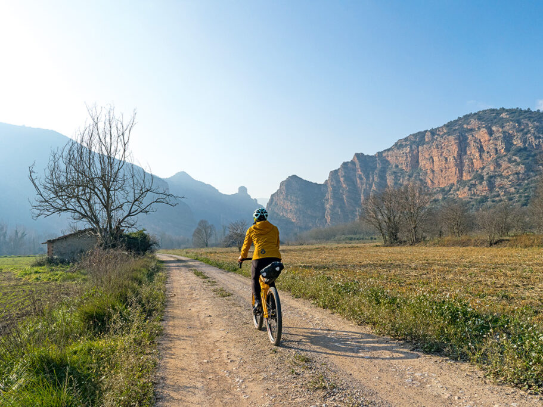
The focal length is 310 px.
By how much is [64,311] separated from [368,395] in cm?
772

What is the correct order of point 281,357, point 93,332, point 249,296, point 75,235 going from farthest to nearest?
1. point 75,235
2. point 249,296
3. point 93,332
4. point 281,357

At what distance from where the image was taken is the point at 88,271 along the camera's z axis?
47.2ft

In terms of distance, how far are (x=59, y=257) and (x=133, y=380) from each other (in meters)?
38.6

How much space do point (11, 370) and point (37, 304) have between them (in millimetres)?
3691

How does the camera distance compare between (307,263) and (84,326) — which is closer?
(84,326)

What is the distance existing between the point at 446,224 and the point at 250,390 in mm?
71740

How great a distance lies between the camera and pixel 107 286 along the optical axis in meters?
10.5

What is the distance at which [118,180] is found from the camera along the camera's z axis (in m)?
27.5

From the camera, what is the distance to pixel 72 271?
982 inches

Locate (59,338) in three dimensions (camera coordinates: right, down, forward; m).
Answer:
(-3.71, 2.37, 5.52)

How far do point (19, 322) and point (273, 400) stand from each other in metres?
6.14

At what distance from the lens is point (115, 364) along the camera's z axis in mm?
4991

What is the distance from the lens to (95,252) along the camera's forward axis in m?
16.3

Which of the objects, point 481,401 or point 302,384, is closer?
point 481,401

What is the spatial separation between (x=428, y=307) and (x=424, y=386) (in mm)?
3181

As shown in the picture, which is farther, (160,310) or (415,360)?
(160,310)

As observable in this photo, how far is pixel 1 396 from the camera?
357 cm

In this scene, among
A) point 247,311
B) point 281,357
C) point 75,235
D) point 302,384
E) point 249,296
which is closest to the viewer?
point 302,384

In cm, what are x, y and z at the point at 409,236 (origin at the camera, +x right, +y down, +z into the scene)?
(3055, 742, 6701)

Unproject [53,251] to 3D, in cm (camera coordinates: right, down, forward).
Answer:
(-2491, 556, 3613)

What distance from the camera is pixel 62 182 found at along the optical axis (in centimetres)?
2611

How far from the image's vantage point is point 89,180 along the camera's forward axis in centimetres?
2655
